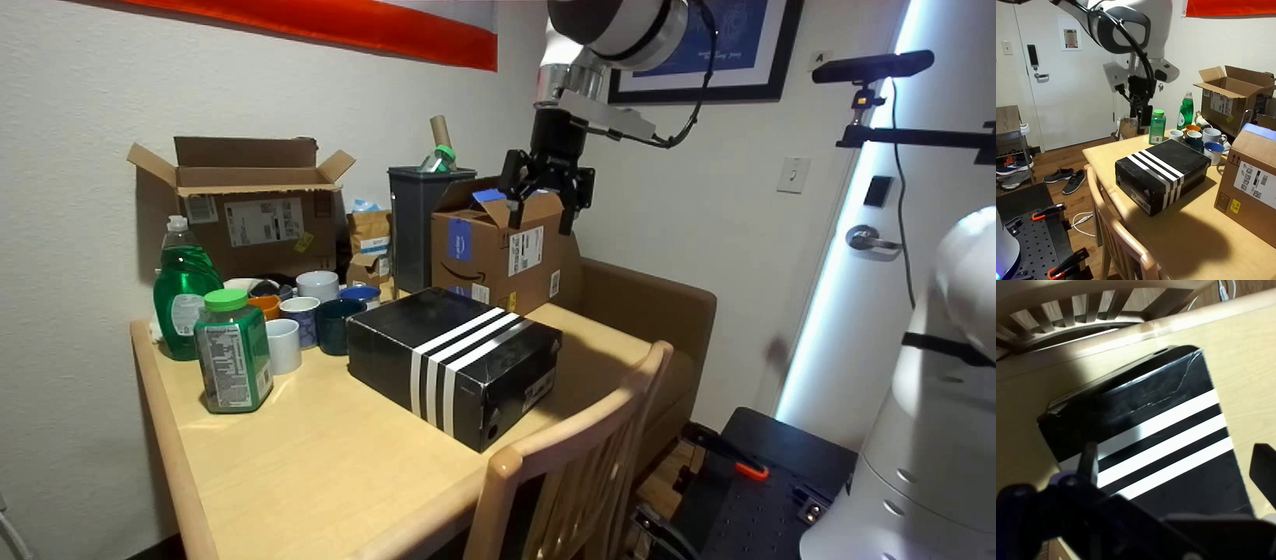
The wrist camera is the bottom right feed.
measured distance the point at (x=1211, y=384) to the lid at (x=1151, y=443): 11.0 centimeters
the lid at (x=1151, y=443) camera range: 38.3 centimeters
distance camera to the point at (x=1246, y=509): 46.8 centimeters
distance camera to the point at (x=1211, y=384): 37.8 centimeters
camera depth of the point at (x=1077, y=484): 11.2 centimeters
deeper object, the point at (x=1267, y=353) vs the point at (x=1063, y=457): the point at (x=1267, y=353)
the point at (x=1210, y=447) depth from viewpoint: 40.9 centimeters
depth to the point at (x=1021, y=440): 46.3 centimeters
